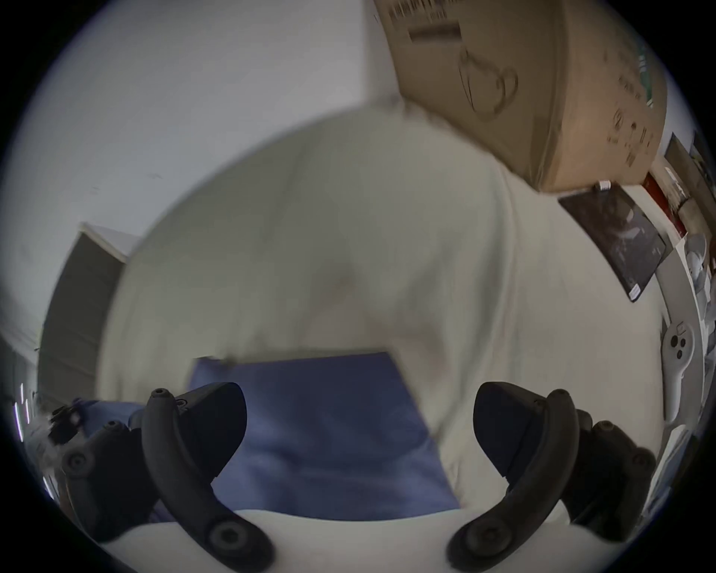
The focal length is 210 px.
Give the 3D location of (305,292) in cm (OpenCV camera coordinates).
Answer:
(-4.6, 0.5, 18.2)

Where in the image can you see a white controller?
(675, 361)

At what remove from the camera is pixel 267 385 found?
0.485ft

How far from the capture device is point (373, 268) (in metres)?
0.18

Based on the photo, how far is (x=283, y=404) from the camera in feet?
0.46

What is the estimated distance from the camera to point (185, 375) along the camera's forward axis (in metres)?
0.18

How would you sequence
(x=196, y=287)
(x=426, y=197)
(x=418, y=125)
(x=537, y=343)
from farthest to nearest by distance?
(x=418, y=125) → (x=196, y=287) → (x=426, y=197) → (x=537, y=343)

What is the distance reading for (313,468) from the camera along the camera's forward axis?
0.11 metres

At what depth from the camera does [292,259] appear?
20.3 cm

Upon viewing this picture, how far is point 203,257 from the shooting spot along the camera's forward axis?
25.4 cm

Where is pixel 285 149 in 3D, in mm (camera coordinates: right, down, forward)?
(-140, -266, 340)

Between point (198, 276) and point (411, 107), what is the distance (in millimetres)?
484

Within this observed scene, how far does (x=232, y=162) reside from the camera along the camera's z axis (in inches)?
16.03

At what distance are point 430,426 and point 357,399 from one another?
5.3 cm

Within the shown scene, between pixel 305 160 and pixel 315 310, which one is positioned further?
pixel 305 160

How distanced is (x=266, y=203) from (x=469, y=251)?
25.9cm

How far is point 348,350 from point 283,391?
61 mm

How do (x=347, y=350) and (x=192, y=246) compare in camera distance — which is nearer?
(x=347, y=350)
